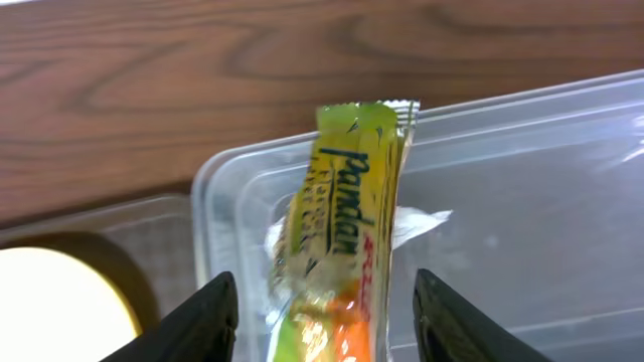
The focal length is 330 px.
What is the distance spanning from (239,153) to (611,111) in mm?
269

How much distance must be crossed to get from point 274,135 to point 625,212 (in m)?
0.250

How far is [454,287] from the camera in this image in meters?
0.219

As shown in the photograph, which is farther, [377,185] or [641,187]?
[641,187]

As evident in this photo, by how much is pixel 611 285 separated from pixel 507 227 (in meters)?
0.072

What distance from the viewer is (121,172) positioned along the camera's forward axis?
25.9 centimetres

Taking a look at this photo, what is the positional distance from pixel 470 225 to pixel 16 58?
401 millimetres

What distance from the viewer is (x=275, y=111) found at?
0.845ft

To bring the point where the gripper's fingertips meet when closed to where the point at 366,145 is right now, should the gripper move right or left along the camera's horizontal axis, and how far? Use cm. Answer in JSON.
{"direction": "right", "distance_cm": 1.9}

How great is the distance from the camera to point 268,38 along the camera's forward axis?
0.269 metres

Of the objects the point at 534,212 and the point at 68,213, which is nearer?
the point at 534,212

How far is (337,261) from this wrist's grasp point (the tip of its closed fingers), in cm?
2.2

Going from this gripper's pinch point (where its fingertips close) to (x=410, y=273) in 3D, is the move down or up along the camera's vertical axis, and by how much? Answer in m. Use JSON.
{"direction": "down", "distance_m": 0.029}

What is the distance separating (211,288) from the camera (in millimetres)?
83

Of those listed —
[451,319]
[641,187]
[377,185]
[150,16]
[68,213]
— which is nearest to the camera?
[451,319]

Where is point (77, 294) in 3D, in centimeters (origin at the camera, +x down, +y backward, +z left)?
(8.4, -23.7, 17.6)

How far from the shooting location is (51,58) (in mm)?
283

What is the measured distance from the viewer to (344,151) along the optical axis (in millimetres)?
127

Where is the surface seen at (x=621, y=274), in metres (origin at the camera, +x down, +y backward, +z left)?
(0.062, -0.212, -0.198)

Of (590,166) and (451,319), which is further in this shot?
(590,166)

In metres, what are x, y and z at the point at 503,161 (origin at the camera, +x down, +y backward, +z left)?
(-0.013, -0.230, -0.131)

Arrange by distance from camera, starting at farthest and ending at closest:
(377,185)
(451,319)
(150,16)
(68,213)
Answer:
(150,16), (68,213), (377,185), (451,319)

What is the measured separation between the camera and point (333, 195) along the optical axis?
123 millimetres

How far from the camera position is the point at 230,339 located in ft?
0.300

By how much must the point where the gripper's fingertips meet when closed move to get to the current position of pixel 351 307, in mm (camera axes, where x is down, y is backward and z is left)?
(9, -17, -11)

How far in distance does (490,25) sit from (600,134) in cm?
11.3

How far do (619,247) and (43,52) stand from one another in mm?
473
